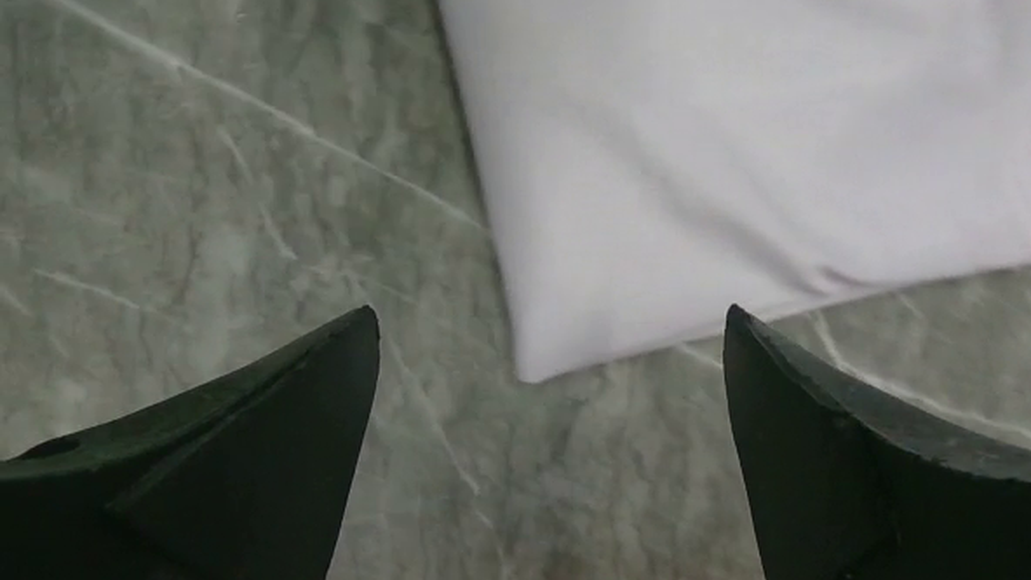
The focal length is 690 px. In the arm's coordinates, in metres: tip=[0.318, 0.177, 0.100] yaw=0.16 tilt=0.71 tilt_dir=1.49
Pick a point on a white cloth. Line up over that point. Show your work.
White cloth: pixel (772, 75)
Spot straight below the gripper: (512, 260)
Gap right in the image ~ 0.089 m
Gap up in the image ~ 0.058 m
Image right, in the arm's axes = (cos(yaw), sin(yaw)) = (cos(0.16), sin(0.16)) = (0.987, 0.159)
Image up, in the arm's axes = (-sin(yaw), cos(yaw)) = (-0.159, 0.987)
Move = gap right * image right + gap up * image up = 0.089 * (0.987, 0.159) + 0.058 * (-0.159, 0.987) = (0.079, 0.071) m
New position = tip + move = (0.318, 0.177) + (0.079, 0.071) = (0.397, 0.248) m
Length of the move = sqrt(0.079**2 + 0.071**2) = 0.106 m
Lined up already (within 0.02 m)? 0.106 >= 0.02, so no
